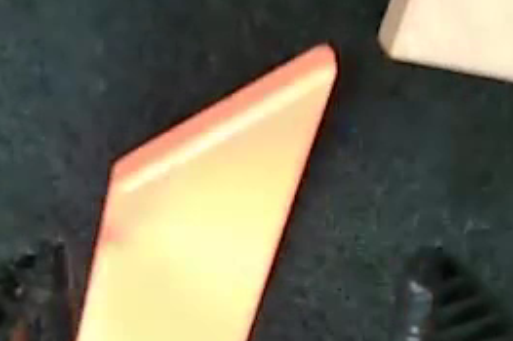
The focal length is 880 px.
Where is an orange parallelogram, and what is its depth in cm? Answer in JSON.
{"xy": [197, 207], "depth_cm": 12.5}
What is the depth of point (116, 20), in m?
0.123
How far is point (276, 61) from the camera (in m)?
0.124
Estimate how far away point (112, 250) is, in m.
0.130
